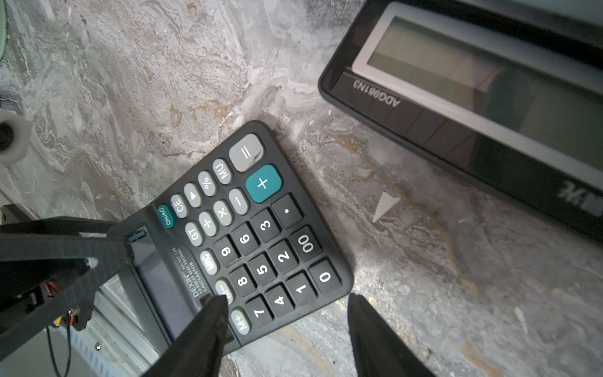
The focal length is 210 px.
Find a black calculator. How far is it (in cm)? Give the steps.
Position in the image: (233, 234)
Edge pixels: (179, 178), (267, 333)
Span in the image = sqrt((267 - 179)**2 + (333 - 178)**2) = 178 px
Physical span ~ 11.7 cm
Depth = focal length * physical span / span in the image = 210 * 11.7 / 178 = 13.8 cm
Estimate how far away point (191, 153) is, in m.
0.172
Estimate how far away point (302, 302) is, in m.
0.133
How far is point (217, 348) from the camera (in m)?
0.083
